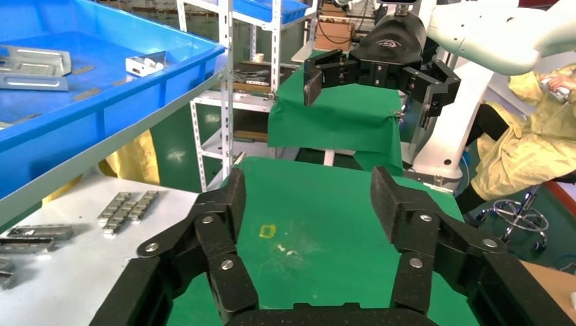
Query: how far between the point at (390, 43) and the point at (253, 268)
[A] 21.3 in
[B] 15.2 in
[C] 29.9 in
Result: [B] 15.2 in
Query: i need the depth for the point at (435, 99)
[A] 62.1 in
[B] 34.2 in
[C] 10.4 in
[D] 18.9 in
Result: [C] 10.4 in
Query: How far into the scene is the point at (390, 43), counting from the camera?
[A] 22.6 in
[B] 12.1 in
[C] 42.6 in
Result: [B] 12.1 in
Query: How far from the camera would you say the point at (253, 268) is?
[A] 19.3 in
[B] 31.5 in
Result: [A] 19.3 in
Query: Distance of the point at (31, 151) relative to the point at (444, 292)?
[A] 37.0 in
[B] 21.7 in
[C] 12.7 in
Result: [B] 21.7 in
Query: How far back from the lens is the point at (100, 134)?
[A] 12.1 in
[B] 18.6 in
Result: [A] 12.1 in
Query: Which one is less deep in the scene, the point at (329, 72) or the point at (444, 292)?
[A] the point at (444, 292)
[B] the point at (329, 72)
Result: [B] the point at (329, 72)
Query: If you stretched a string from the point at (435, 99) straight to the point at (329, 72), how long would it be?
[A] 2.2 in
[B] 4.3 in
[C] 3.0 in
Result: [B] 4.3 in
